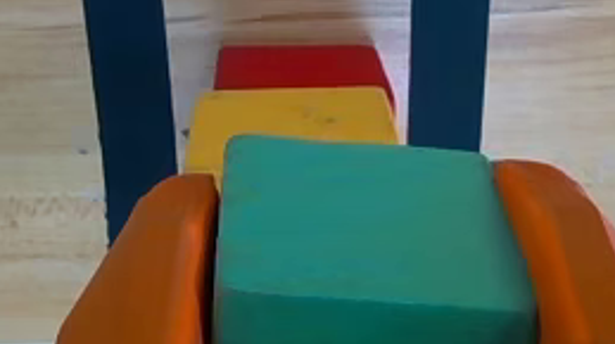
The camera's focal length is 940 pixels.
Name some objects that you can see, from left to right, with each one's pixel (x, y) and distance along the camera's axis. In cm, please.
red block: [238, 67], 22.6 cm
yellow block: [354, 115], 18.1 cm

